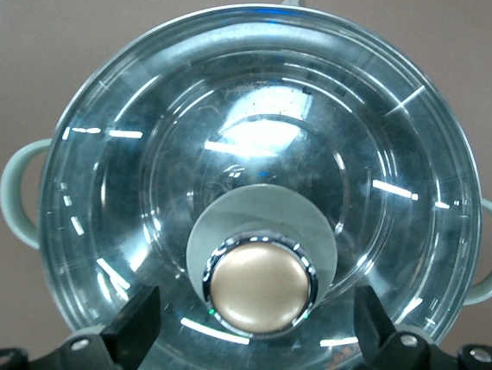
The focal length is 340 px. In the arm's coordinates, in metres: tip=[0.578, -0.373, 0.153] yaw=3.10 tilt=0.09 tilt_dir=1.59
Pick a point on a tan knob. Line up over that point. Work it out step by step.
Tan knob: at (260, 283)
Going straight down, the gripper lands at: (257, 292)
Offset right in the image ≈ 0.004 m
Offset up in the image ≈ 0.023 m
Image right, in the arm's axes = (cos(yaw), sin(yaw)) = (cos(3.10), sin(3.10)) = (-0.999, 0.042)
Image up, in the arm's axes = (-sin(yaw), cos(yaw)) = (-0.042, -0.999)
Move = offset right × image right + offset up × image up = 0.004 × (-0.999, 0.042) + 0.023 × (-0.042, -0.999) = (-0.005, -0.023) m
Target = tip + move = (0.578, -0.373) + (-0.005, -0.023) = (0.573, -0.396) m
Distance to move = √((-0.005)² + (-0.023)²) = 0.024 m
Lined up to begin with (within 0.02 m)? 0.024 ≥ 0.02, so no
